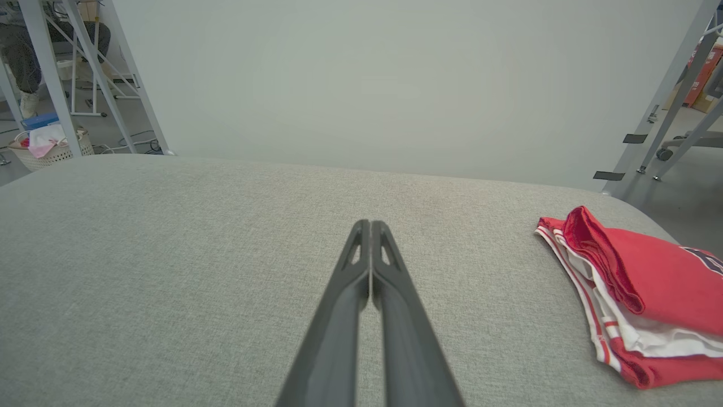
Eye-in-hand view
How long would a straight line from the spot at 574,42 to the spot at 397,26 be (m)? Just about 0.332 meters.
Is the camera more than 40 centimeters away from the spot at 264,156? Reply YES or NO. YES.
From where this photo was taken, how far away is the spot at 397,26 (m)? Estimated at 0.538 meters.
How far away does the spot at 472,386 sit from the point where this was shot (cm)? The depth is 19.5 centimeters.
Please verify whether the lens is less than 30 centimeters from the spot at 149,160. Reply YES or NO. NO.
